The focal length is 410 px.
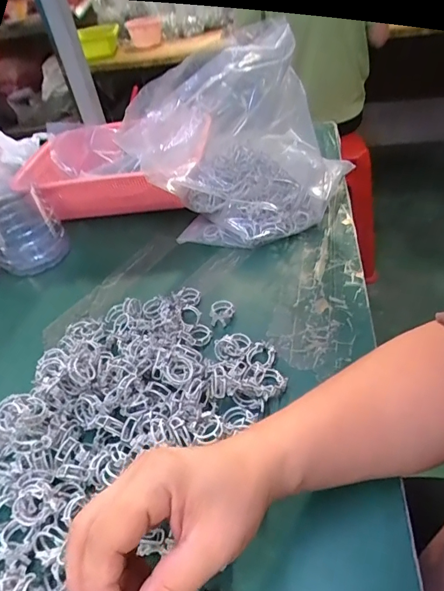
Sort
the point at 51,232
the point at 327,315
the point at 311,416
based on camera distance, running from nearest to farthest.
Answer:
the point at 311,416, the point at 327,315, the point at 51,232

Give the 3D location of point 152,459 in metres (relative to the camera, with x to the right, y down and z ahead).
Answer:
(-0.036, 0.086, 0.215)

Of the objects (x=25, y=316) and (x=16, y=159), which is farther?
(x=16, y=159)

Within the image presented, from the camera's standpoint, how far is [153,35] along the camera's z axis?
1.30m

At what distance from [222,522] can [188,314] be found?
26.4 cm

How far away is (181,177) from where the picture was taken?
1.633ft

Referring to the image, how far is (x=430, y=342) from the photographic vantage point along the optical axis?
314 mm

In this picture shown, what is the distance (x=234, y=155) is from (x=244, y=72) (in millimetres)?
102

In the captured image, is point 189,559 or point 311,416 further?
point 311,416

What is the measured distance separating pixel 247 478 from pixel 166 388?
0.519ft

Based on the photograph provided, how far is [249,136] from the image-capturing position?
550mm

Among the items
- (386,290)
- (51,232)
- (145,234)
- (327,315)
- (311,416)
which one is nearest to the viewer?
(311,416)

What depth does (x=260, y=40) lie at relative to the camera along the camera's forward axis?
1.588ft

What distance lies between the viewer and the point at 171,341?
1.330ft

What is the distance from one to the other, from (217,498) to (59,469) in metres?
0.18

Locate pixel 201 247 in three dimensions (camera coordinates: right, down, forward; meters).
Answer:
(-0.027, -0.064, 0.552)

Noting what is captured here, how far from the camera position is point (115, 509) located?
19.7 centimetres

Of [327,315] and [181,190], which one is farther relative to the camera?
[181,190]

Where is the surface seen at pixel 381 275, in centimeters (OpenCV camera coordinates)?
(52.8, -6.7, 136.2)

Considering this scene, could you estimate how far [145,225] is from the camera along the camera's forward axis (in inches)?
25.14

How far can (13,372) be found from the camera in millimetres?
443

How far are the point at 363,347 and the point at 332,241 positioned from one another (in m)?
0.17

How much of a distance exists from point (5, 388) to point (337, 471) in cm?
34.3
